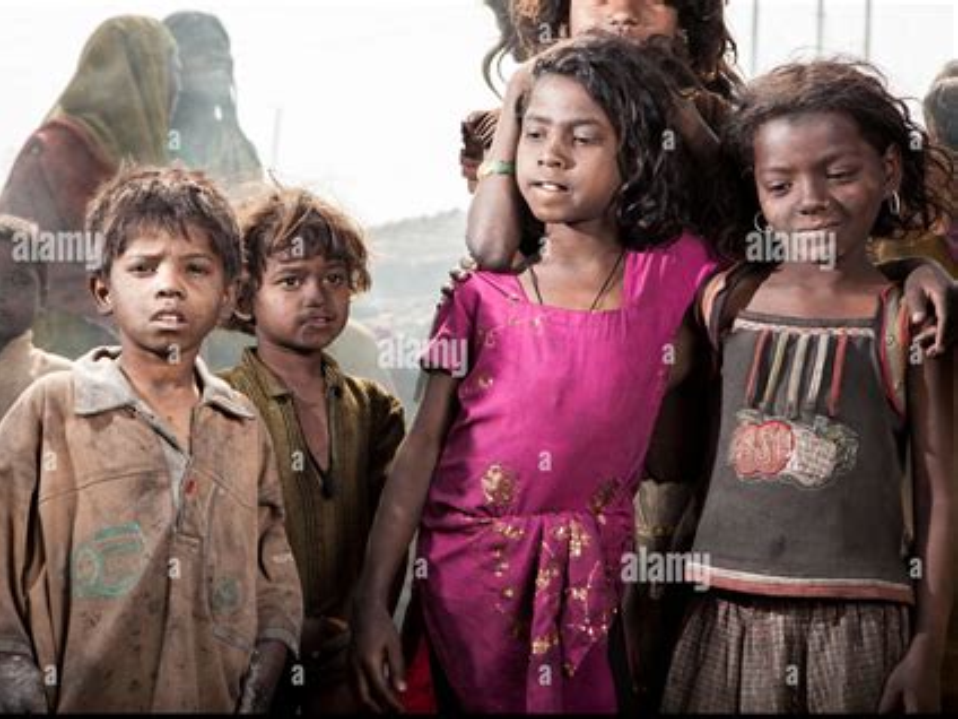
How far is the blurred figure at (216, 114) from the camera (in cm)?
293.0
